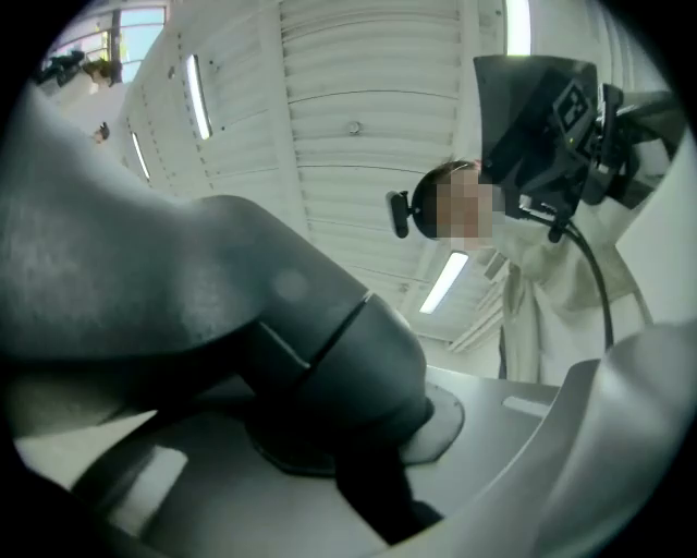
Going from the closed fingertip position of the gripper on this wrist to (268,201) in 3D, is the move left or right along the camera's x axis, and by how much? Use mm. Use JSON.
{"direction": "left", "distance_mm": 1145}

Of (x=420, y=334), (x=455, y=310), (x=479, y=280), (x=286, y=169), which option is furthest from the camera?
(x=420, y=334)

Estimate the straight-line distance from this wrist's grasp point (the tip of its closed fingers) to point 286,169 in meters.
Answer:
2.03

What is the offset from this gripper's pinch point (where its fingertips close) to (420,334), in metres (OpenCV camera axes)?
(1.518, 1.137, 3.014)

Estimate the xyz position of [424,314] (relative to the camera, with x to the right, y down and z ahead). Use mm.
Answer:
(1390, 684, 2761)

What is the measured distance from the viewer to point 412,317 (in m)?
2.93

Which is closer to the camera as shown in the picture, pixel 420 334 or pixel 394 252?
pixel 394 252

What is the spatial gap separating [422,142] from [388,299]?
2359 millimetres

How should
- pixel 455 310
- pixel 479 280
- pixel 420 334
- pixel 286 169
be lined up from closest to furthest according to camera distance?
pixel 286 169 < pixel 479 280 < pixel 455 310 < pixel 420 334

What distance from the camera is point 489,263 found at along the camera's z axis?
166.8 cm

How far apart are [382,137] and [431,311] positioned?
88.27 inches

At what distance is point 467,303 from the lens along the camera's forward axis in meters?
2.26

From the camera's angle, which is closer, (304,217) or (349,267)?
(304,217)

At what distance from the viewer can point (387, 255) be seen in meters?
2.21

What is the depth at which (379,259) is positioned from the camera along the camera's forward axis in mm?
2305

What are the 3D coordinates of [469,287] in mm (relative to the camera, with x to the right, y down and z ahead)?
(1777, 154, 2051)

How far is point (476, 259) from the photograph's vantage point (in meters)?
1.74

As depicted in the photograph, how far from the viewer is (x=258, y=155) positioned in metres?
1.64

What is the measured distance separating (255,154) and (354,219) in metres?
1.55

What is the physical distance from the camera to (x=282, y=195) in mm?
2000

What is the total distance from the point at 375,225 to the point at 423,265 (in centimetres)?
77.8

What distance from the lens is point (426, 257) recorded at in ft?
6.05

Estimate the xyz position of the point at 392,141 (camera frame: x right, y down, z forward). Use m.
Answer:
(0.418, -1.245, 1.226)

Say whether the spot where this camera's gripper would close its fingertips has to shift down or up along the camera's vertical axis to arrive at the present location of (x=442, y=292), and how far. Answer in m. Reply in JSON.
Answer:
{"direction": "down", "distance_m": 0.151}

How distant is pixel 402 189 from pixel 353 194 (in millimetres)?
543

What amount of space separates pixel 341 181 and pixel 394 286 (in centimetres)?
172.3
